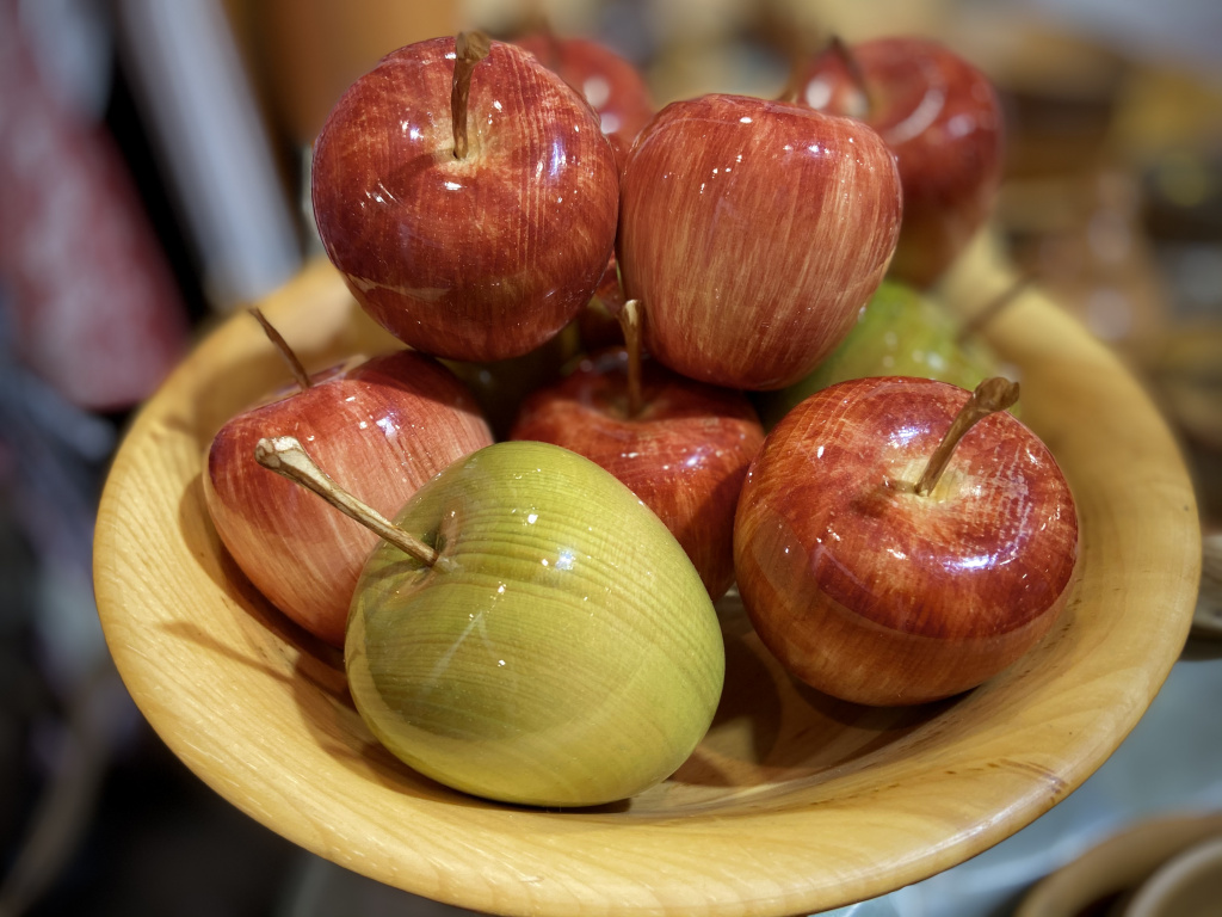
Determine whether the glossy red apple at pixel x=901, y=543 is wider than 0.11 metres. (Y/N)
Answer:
N
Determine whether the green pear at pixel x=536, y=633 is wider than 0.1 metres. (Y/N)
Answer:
N
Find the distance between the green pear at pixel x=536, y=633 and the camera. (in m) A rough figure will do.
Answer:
0.27 metres
